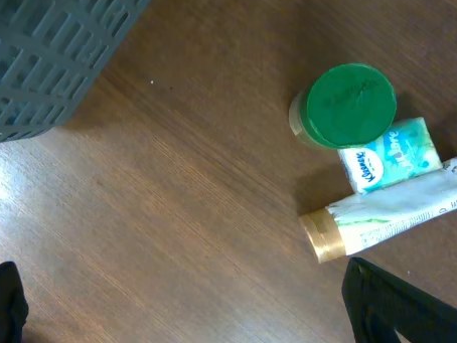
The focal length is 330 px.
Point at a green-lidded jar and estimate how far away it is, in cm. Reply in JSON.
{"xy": [341, 112], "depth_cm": 25.2}
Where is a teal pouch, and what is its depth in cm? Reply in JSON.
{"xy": [398, 157], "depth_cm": 29.7}
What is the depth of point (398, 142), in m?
0.296
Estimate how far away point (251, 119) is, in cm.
34.6
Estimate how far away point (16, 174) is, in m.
0.387
